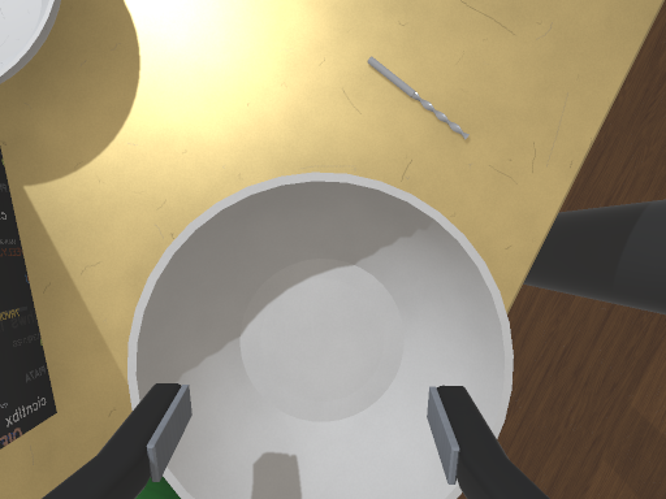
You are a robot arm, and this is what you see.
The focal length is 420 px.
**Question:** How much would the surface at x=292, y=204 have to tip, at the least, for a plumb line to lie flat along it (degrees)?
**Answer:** 29

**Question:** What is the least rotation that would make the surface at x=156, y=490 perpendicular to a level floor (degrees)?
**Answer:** 1

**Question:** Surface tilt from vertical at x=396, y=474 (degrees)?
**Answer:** 33

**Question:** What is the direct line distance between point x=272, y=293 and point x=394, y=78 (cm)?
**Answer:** 11

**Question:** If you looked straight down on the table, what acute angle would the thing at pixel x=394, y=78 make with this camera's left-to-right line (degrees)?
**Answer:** 38

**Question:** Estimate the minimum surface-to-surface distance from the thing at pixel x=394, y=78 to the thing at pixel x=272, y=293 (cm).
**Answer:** 5

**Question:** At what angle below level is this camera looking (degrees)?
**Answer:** 88

